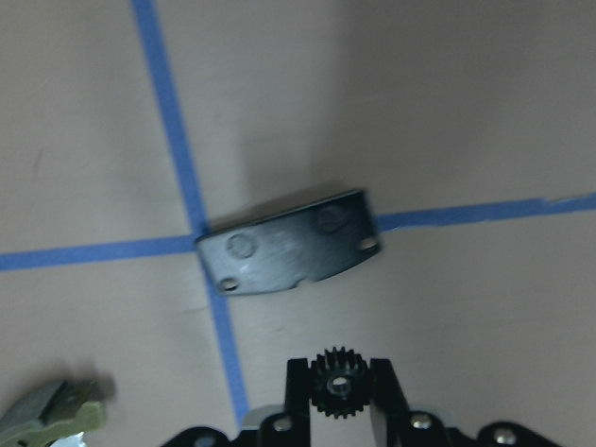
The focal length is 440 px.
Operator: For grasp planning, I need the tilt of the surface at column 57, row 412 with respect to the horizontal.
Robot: About 89 deg
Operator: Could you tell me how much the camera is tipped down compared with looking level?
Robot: About 69 deg
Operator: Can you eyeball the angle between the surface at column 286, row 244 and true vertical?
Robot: About 88 deg
